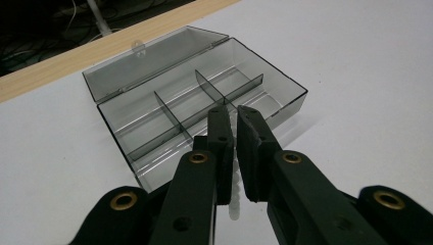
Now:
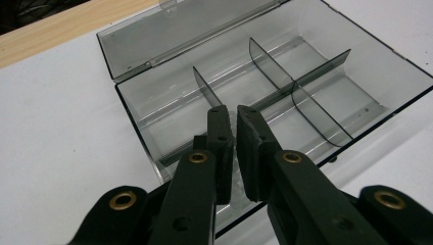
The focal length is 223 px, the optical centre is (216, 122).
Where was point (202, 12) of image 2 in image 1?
[164, 53]
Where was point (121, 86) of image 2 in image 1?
[101, 106]
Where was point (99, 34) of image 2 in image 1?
[84, 72]
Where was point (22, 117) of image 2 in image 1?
[21, 137]
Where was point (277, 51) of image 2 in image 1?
[218, 78]
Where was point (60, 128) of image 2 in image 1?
[53, 142]
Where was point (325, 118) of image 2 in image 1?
hidden
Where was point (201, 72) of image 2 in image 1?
[160, 96]
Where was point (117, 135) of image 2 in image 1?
[98, 144]
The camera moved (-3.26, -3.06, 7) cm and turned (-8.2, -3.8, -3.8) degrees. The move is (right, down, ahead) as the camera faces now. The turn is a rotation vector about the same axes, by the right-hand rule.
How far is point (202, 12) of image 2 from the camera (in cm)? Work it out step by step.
Match in image 1: (164, 53)
Lens distortion: small
Without the rotation = (164, 53) rotated by (8.2, 3.8, 3.8) degrees = (183, 14)
Disparity in x = 183 - 202 = -19 px
Pixels from centre = 183 - 216 = -33 px
Depth = (focal length * move right - pixels from centre * move ahead) / disparity = (223 * (-3.26) - (-33) * 7) / (-19) = (-726.98 - (-231)) / (-19) = -495.98 / (-19) = 26.1 cm
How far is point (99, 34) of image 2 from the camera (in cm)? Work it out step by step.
Match in image 1: (84, 72)
Lens distortion: small
Without the rotation = (84, 72) rotated by (8.2, 3.8, 3.8) degrees = (102, 31)
Disparity in x = 102 - 99 = 3 px, too small to triangulate
Estimated depth ≈ 24.7 cm
